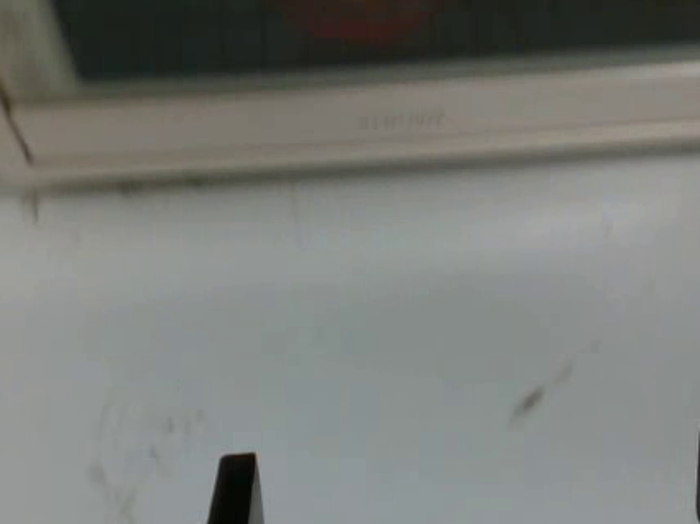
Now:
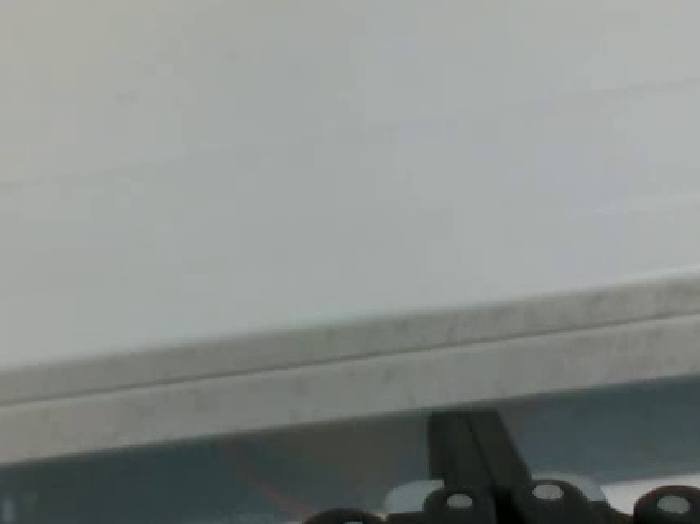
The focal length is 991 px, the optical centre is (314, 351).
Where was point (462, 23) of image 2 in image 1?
out of view
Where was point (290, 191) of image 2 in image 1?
out of view
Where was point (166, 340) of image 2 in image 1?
out of view
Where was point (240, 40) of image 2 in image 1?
out of view
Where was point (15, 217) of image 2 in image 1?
out of view
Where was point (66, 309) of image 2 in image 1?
out of view
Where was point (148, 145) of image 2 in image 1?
out of view
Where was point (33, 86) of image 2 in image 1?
out of view
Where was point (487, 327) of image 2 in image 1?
out of view
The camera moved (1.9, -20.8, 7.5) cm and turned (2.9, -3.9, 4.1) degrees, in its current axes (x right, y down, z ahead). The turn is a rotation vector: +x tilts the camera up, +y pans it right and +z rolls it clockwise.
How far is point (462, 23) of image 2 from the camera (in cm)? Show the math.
Match in image 1: out of view, so can't triangulate
Depth ≈ 26.5 cm
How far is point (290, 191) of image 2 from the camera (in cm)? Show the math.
Match in image 1: out of view, so can't triangulate
Depth ≈ 24.1 cm
